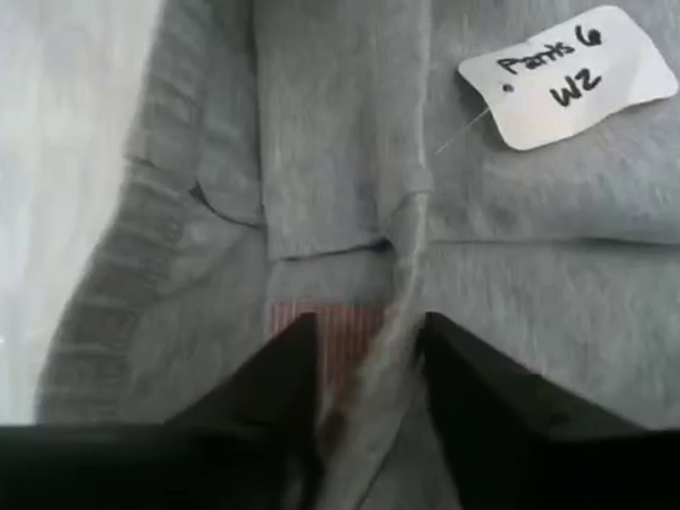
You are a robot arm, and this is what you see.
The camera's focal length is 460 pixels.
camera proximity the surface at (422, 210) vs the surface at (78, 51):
the surface at (422, 210)
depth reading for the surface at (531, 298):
12cm
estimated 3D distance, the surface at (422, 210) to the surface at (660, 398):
7cm
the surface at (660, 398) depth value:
11cm
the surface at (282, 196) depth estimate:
12cm
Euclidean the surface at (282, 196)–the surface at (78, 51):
8cm
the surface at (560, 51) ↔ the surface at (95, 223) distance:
14cm
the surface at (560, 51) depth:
13cm
